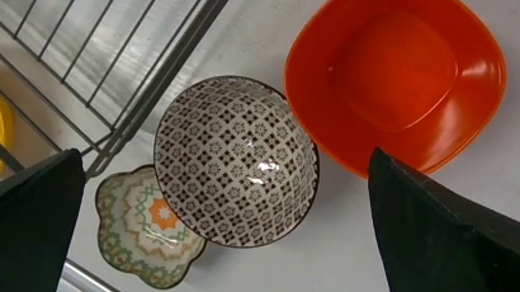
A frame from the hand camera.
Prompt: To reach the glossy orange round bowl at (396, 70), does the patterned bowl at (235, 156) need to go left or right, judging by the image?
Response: Right

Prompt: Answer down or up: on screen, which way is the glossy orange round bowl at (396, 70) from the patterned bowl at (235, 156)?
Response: Up

